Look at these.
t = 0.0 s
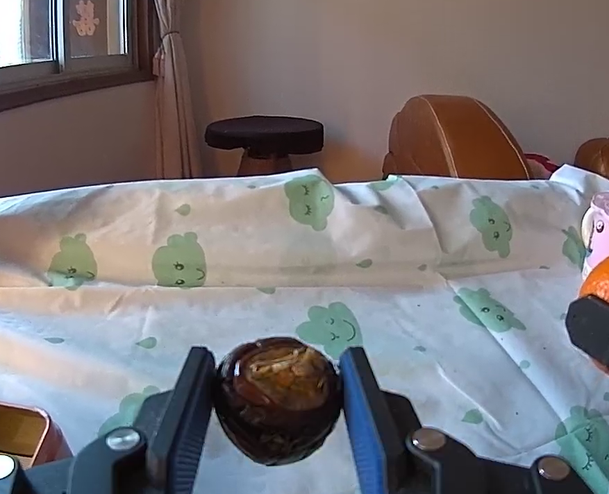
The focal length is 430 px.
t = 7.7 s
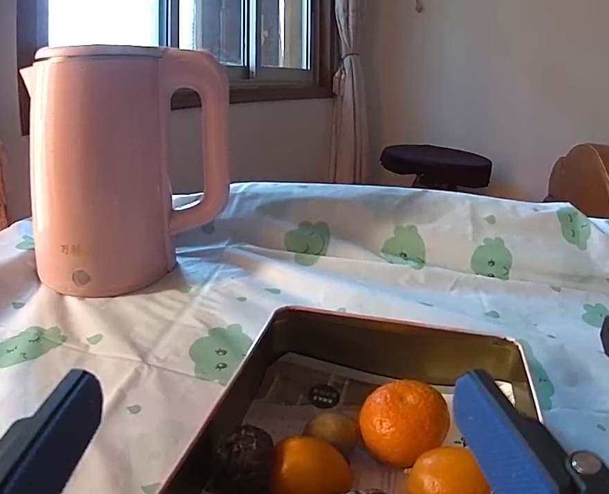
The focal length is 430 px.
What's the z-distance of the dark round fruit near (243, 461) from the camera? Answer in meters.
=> About 0.16 m
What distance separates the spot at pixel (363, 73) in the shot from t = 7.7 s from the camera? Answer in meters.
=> About 2.40 m
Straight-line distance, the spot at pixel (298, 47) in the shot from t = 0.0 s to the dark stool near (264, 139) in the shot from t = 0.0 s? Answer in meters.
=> About 0.73 m
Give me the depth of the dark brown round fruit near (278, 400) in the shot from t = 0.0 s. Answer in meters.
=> About 0.10 m
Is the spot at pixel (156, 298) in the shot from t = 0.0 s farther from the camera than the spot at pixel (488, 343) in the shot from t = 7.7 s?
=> Yep
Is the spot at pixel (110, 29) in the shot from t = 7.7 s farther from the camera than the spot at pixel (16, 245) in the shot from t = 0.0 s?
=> Yep
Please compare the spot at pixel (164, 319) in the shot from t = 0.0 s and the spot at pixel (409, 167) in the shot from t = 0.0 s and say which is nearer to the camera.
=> The spot at pixel (164, 319) in the shot from t = 0.0 s
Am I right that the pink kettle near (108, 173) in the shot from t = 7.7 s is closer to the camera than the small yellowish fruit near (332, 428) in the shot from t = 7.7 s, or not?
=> Nope
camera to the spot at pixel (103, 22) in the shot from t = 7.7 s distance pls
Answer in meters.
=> About 1.07 m
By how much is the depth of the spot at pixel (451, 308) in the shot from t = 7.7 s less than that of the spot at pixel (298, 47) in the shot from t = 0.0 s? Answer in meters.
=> 1.91 m
